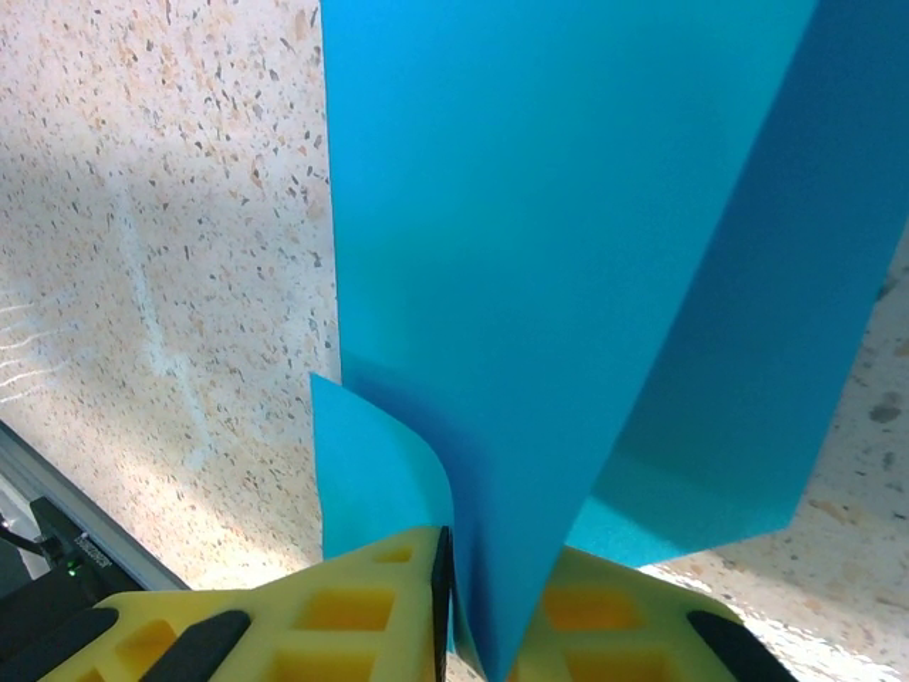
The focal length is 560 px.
<question>From the wrist camera, does the paper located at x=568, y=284 show up left or right of the gripper?</question>
<answer>right</answer>
<question>To point my fingers straight at the paper, up or down in my image?</question>
<answer>up</answer>
<question>How far forward of the tool tip is the paper, along the tool axis (centimeters)? Digits only.</question>
<answer>1.5</answer>
